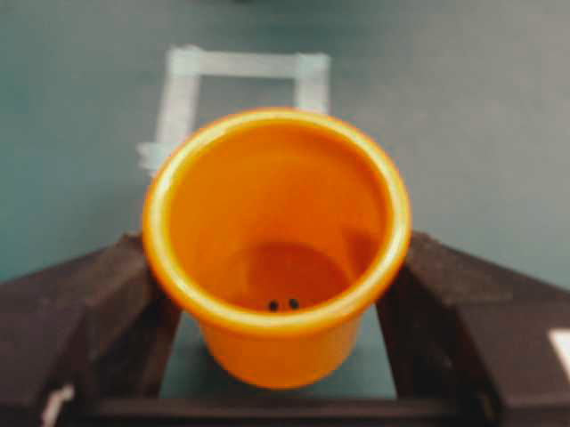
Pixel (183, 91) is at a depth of 8.7 inches.
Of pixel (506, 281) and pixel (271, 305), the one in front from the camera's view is pixel (506, 281).
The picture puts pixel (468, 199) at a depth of 7.6 inches.
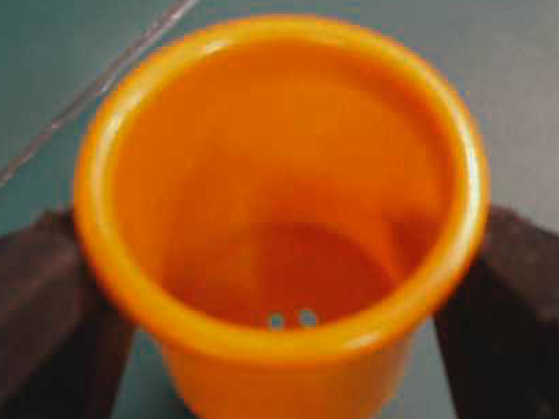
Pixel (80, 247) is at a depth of 4.6 inches.
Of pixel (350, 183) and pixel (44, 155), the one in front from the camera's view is pixel (350, 183).
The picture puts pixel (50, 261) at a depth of 4.2 inches.
